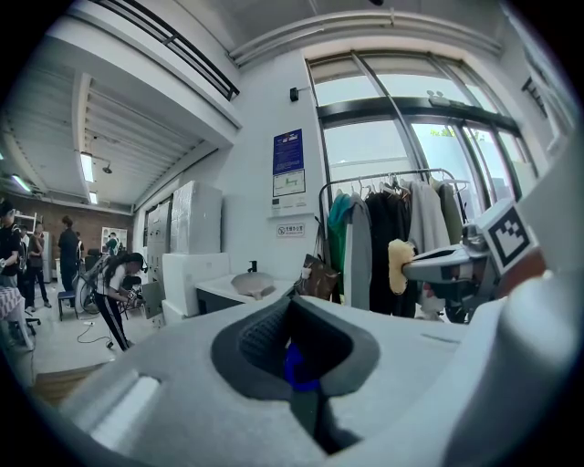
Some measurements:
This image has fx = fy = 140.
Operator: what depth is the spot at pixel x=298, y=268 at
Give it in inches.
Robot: 43.2
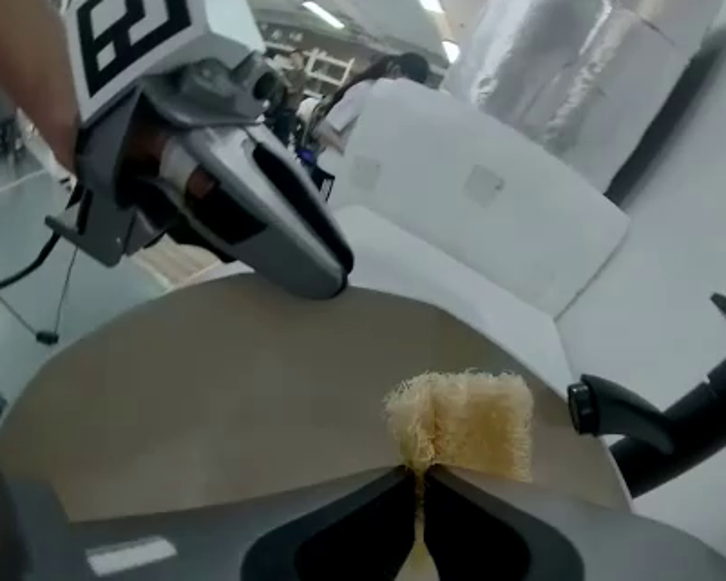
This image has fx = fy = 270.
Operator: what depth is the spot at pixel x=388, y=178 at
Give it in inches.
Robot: 19.3
